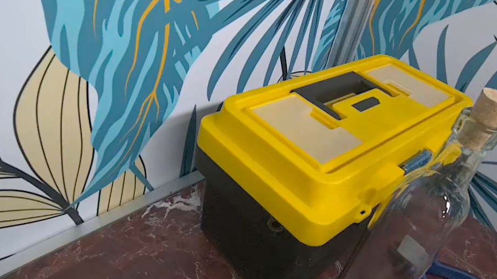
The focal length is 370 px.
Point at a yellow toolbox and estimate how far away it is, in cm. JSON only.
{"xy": [306, 146], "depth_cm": 33.6}
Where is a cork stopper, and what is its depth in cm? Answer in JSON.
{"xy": [495, 106], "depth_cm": 23.7}
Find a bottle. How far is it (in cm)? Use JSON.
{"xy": [401, 243], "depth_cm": 29.9}
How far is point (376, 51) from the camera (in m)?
0.68
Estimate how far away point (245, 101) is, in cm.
37.9
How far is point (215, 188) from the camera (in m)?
0.40
